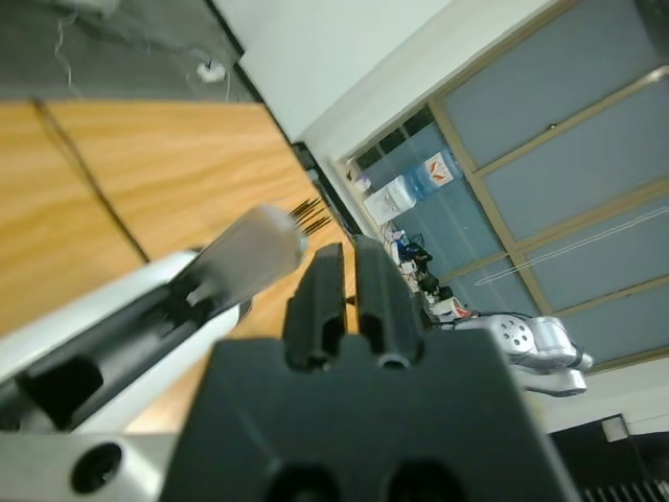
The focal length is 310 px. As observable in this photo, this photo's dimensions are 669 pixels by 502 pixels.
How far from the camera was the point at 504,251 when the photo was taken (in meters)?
2.596

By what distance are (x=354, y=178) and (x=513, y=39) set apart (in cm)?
143.9

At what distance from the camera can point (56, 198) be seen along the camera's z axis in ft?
1.371

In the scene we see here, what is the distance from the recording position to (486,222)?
256.5cm

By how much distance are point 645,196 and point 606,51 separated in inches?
38.99

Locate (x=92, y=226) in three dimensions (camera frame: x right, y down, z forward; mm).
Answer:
(-355, -64, 440)

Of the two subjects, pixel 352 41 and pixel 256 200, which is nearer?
pixel 256 200

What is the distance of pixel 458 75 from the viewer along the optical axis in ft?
7.384

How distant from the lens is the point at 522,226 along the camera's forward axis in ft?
8.128

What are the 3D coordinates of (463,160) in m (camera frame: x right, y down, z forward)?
(0.967, -0.875, 2.454)

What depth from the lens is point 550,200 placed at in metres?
2.338

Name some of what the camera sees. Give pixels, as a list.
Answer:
- lever (246, 257)

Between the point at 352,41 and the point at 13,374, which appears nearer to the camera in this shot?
the point at 13,374

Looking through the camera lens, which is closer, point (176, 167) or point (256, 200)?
point (176, 167)

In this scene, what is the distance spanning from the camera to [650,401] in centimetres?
222.9

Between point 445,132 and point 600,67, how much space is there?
1.007 metres

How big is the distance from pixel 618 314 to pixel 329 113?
2.814 meters

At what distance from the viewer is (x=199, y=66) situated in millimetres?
1998
